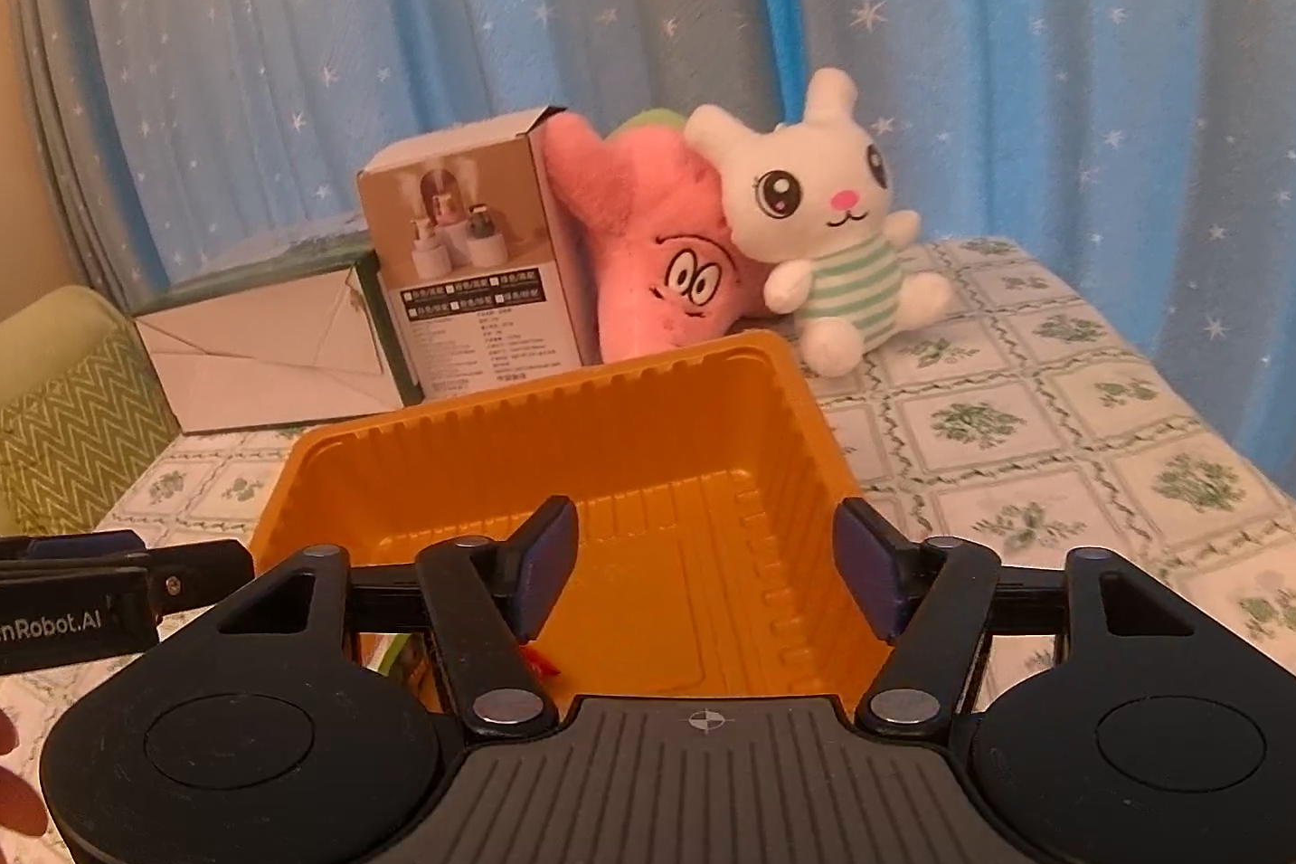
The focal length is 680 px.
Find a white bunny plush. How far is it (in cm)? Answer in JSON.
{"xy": [805, 190], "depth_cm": 39.9}
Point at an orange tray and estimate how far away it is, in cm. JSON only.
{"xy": [699, 464], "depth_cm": 35.2}
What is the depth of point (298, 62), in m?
0.71
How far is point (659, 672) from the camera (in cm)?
25.7
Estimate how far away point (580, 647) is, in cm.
27.2
